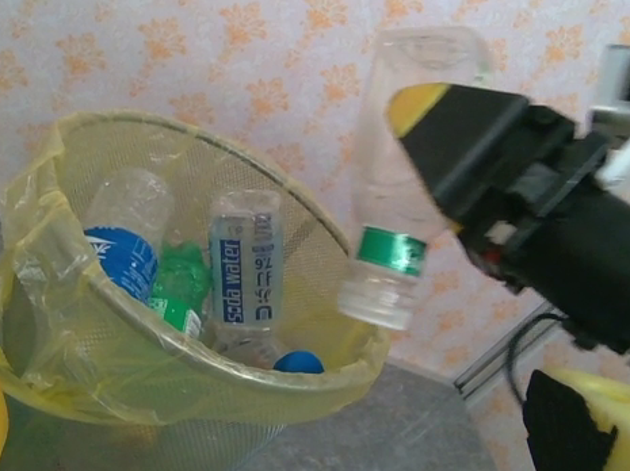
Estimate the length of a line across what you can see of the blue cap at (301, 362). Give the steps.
Real size ≈ 2.8 cm
Opposite edges: (277, 362), (320, 362)
Apparent size = 320 − 277 = 43 px
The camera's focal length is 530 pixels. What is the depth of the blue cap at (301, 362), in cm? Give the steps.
Distance = focal length × real size ÷ apparent size = 530 × 2.8 ÷ 43 = 34.5 cm
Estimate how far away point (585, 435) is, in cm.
7.6
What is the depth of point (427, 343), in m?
0.944
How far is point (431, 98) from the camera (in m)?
0.256
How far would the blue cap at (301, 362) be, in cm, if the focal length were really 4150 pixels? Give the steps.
Distance = focal length × real size ÷ apparent size = 4150 × 2.8 ÷ 43 = 270.2 cm
